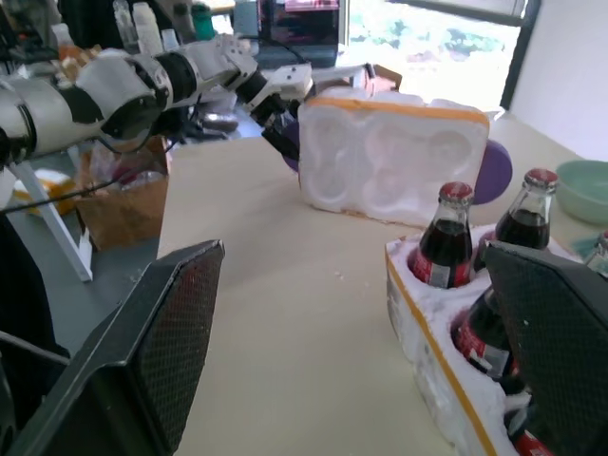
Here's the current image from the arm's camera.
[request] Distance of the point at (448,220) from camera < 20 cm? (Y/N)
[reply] N
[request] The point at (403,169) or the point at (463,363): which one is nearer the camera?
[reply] The point at (463,363), it seems.
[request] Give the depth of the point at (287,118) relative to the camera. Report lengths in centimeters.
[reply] Roughly 54.2 cm.
